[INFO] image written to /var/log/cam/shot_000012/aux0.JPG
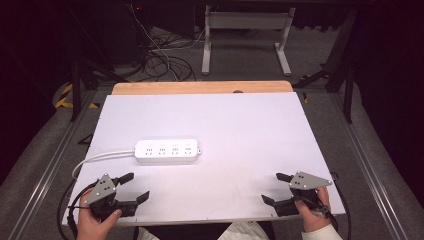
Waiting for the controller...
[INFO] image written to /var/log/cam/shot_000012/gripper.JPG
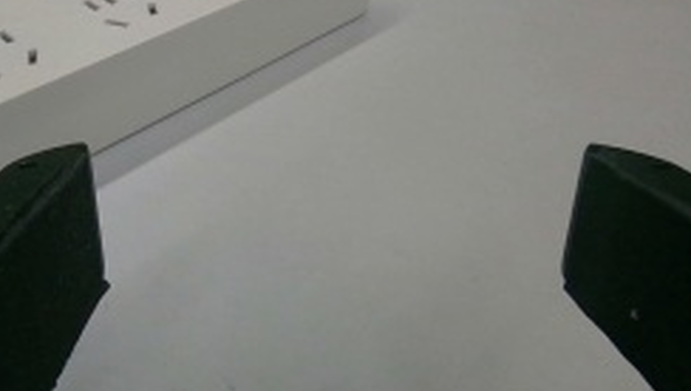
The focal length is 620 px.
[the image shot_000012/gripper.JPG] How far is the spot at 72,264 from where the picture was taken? It's roughly 8.8 cm from the lens.
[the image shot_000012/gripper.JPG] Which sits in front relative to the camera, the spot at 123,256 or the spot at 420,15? It looks like the spot at 123,256 is nearer.
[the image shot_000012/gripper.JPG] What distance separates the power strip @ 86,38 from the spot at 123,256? 6.8 cm or so.
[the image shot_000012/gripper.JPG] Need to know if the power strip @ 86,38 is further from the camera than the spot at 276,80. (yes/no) no
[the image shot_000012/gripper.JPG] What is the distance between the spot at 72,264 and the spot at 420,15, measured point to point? About 22.1 cm, straight-line.
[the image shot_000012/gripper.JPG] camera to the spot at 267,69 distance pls Approximately 23.1 cm.
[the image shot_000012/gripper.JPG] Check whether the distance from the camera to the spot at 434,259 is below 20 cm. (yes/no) yes
